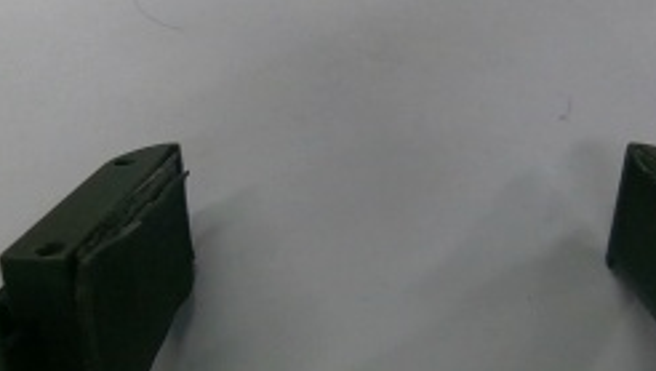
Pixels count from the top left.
How far does point <20, 337> lie from the point of view of this shot (centimeters)? Just the number. -> 6.5
Need to know how much deeper point <188, 46> is than point <540, 198>. Report lengths in centimeters. Just the number. -> 2.1
Work out how far point <284, 334> is from the camera's viewpoint. Report lengths in centimeters. Just the number. -> 10.1
Taking 20 centimetres as the threshold, is point <294, 297> beyond it from the camera? -> No.
